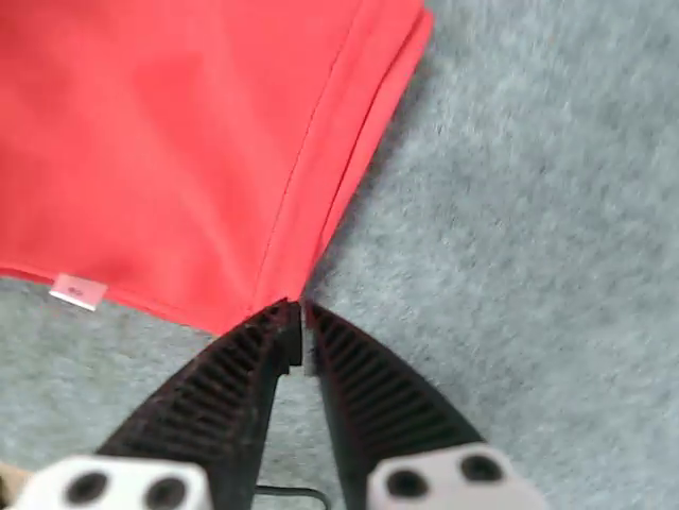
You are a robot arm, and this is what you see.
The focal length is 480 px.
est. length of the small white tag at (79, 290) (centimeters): 2.0
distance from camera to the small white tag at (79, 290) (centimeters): 19.7
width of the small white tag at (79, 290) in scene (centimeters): 1.1
